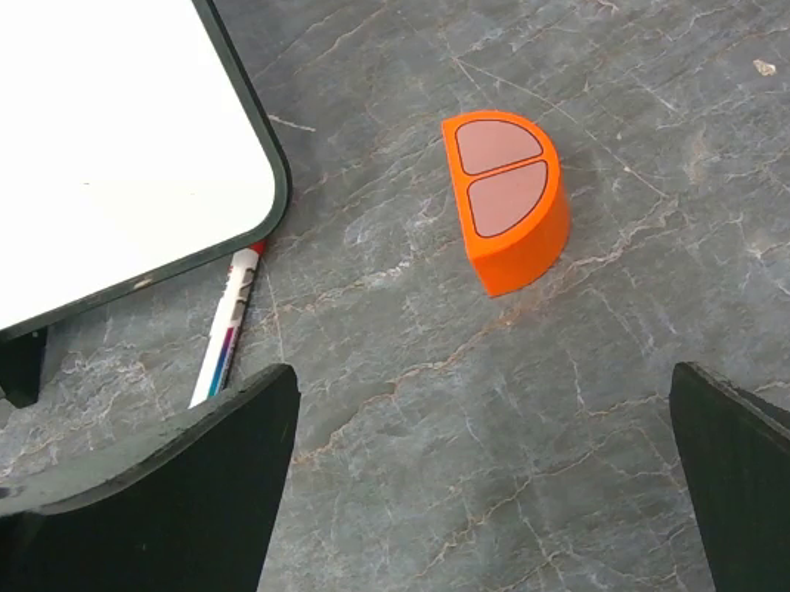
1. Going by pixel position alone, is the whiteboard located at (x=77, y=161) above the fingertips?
Yes.
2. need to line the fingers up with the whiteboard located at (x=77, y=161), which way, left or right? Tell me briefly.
Left, as far as I can tell.
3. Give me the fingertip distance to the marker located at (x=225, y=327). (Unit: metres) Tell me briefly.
0.148 m, roughly.
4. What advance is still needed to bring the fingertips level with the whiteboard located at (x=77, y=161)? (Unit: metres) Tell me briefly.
0.110 m or so.
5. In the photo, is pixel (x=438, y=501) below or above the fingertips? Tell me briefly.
In the photo, pixel (x=438, y=501) is below the fingertips.
